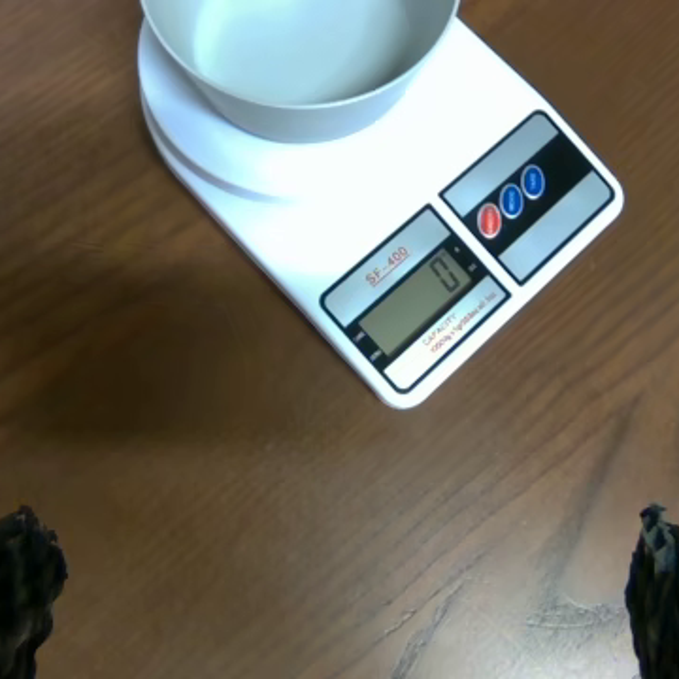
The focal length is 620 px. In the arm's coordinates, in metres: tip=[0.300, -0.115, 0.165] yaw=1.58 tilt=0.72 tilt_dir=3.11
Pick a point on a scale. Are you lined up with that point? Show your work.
Scale: at (410, 223)
Going straight down, the gripper lands at: (332, 521)
Error right in the image ≈ 0.032 m
Error up in the image ≈ 0.128 m
Image right, in the arm's axes = (cos(yaw), sin(yaw)) = (cos(1.58), sin(1.58)) = (-0.009, 1.000)
Image up, in the arm's axes = (-sin(yaw), cos(yaw)) = (-1.000, -0.009)
Move = error right * image right + error up * image up = 0.032 * (-0.009, 1.000) + 0.128 * (-1.000, -0.009) = (-0.128, 0.031) m
Target = tip + move = (0.300, -0.115) + (-0.128, 0.031) = (0.172, -0.084) m
Length of the move = sqrt((-0.128)^2 + 0.031^2) = 0.132 m
Lined up (within 0.02 m)? 0.132 >= 0.02, so no
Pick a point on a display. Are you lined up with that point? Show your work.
Display: at (440, 281)
Going straight down, the gripper lands at: (332, 521)
Error right in the image ≈ 0.045 m
Error up in the image ≈ 0.102 m
Image right, in the arm's axes = (cos(yaw), sin(yaw)) = (cos(1.58), sin(1.58)) = (-0.009, 1.000)
Image up, in the arm's axes = (-sin(yaw), cos(yaw)) = (-1.000, -0.009)
Move = error right * image right + error up * image up = 0.045 * (-0.009, 1.000) + 0.102 * (-1.000, -0.009) = (-0.102, 0.044) m
Target = tip + move = (0.300, -0.115) + (-0.102, 0.044) = (0.198, -0.071) m
Length of the move = sqrt((-0.102)^2 + 0.044^2) = 0.111 m
Lined up (within 0.02 m)? 0.111 >= 0.02, so no
